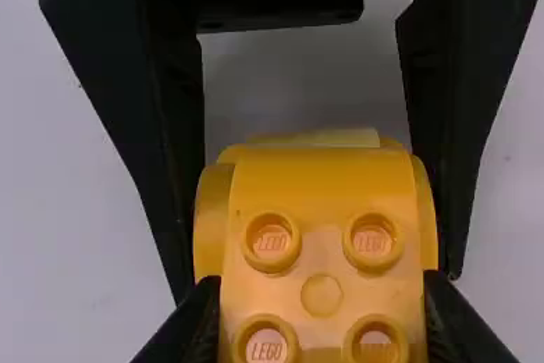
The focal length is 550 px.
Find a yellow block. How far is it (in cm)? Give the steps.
Position in the image: (316, 227)
Endpoints: (223, 282), (422, 282)
Size in pixels = 422 - 223 = 199 px
Physical size ≈ 3.1 cm
Depth = focal length × physical size / size in pixels = 550 × 3.1 / 199 = 8.6 cm
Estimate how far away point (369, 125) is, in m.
0.175
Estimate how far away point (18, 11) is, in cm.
20.3
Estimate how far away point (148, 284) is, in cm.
14.8
